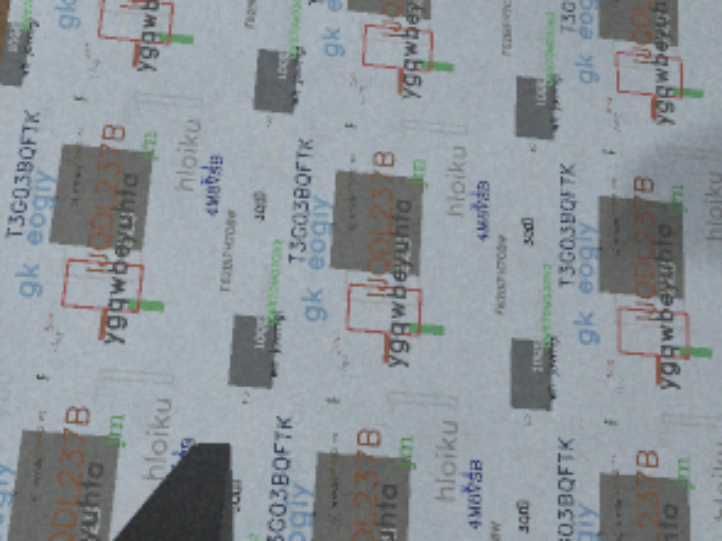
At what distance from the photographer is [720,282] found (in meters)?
0.222

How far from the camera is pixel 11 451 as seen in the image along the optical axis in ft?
0.609

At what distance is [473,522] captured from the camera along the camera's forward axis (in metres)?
0.203

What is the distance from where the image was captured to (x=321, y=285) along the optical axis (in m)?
0.203

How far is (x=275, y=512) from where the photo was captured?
195 mm

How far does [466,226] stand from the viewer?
0.211m

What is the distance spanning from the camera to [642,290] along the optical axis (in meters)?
0.218

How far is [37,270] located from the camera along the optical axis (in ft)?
0.626

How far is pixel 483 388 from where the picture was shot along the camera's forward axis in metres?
0.207
